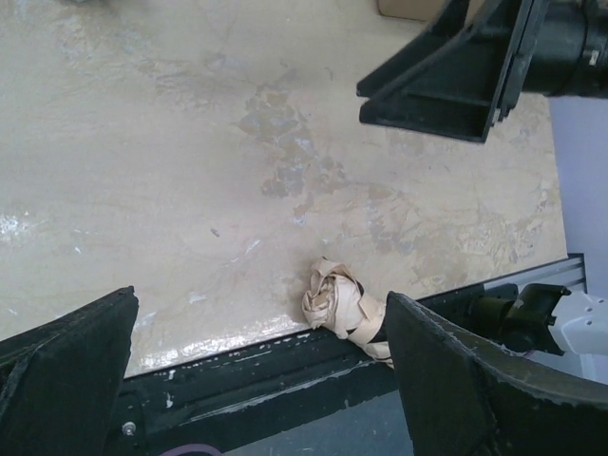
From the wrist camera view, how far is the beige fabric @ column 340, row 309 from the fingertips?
Approximately 0.348 m.
